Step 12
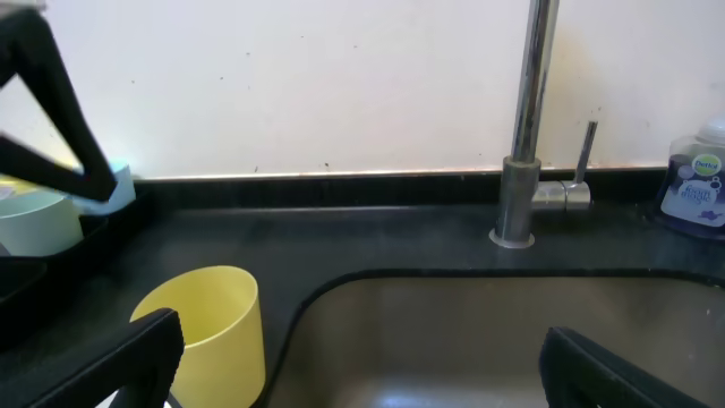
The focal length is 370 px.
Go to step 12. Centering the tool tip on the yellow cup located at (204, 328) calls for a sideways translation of 11.7 cm left.
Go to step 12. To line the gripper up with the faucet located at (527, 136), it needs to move 16.3 cm right.
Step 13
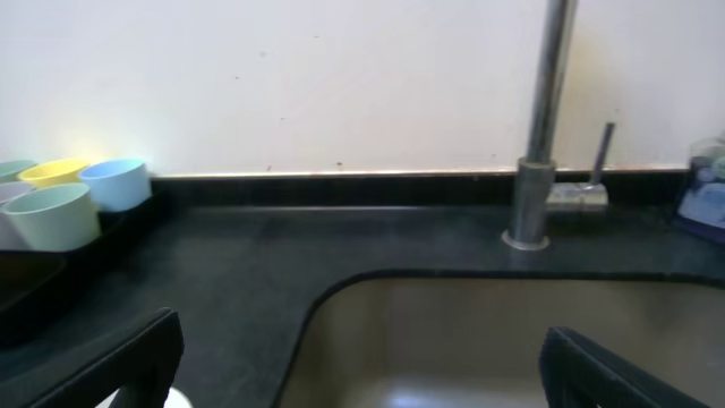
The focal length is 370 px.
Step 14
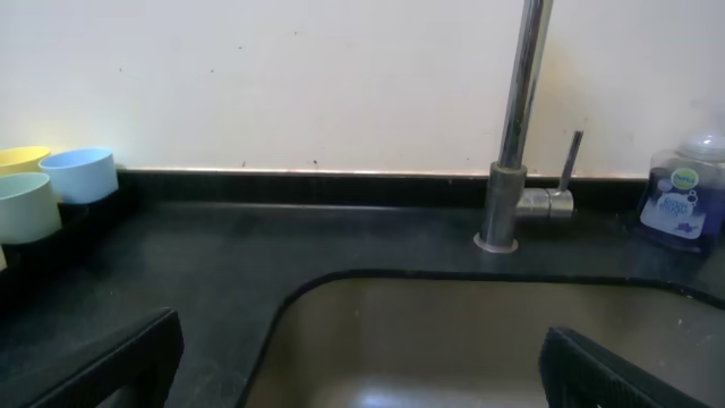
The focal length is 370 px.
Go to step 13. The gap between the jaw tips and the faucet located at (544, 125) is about 34.2 cm.
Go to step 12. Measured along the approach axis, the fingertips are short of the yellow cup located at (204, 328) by 12.5 cm.
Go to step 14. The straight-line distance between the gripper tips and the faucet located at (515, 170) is 34.2 cm.
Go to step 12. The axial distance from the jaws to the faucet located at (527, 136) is 29.7 cm.
